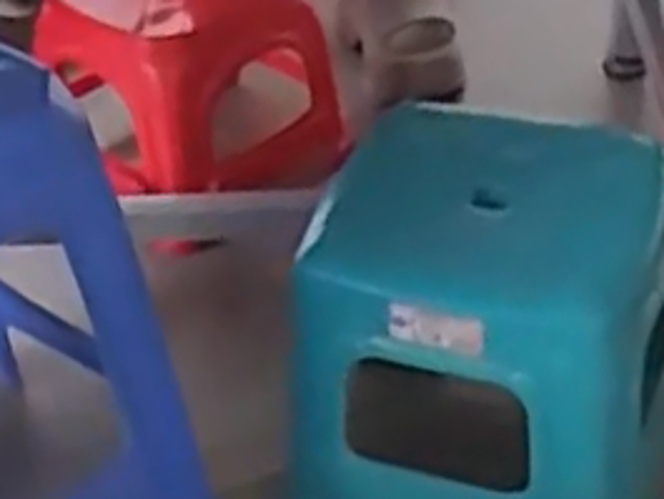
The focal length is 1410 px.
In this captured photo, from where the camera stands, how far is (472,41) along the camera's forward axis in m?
1.970

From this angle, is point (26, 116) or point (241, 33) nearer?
point (26, 116)

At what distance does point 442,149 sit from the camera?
3.455 ft

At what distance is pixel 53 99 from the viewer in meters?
0.887

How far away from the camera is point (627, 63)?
1.646 metres

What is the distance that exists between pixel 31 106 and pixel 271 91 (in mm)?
786

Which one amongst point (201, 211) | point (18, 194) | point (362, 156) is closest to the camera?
point (18, 194)

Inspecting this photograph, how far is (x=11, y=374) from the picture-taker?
1308 millimetres

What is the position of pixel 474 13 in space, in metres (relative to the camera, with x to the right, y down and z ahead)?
(0.194, -0.319, 1.949)

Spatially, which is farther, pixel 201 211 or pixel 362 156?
pixel 201 211

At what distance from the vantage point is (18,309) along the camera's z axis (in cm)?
119.5

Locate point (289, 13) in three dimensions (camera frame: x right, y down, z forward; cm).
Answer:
(-4.2, -23.3, 141.5)

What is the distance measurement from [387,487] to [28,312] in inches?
14.16

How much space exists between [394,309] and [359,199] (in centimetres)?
11.2

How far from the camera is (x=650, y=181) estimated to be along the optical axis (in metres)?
1.020

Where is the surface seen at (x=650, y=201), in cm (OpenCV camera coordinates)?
(22.2, -3.3, 99.4)

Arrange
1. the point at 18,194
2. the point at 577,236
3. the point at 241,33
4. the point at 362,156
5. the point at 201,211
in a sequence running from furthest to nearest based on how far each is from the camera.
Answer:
1. the point at 241,33
2. the point at 201,211
3. the point at 362,156
4. the point at 577,236
5. the point at 18,194

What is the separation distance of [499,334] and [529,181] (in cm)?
12.6

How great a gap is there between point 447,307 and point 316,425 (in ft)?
0.516

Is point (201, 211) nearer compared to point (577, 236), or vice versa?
point (577, 236)

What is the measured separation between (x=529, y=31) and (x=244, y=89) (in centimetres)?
48.1

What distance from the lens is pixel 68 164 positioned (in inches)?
33.94

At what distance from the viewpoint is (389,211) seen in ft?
3.295
